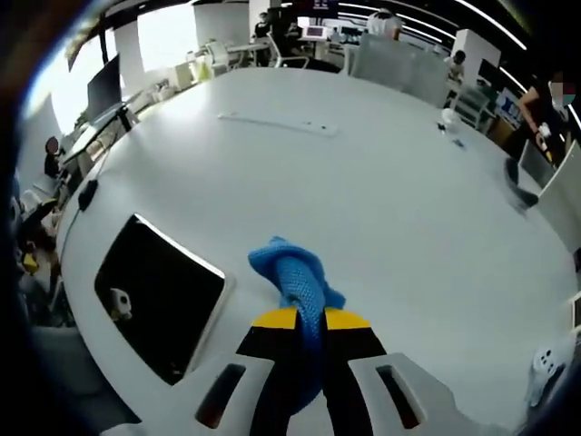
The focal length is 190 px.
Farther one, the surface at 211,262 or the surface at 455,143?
surface at 455,143

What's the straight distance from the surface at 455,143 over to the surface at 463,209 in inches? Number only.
12.2

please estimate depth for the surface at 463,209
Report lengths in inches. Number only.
10.3

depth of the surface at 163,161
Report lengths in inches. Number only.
12.2

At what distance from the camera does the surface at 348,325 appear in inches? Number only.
3.2

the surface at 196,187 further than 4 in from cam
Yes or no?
yes

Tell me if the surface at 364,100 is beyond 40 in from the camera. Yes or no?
no

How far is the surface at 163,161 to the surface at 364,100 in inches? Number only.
22.7

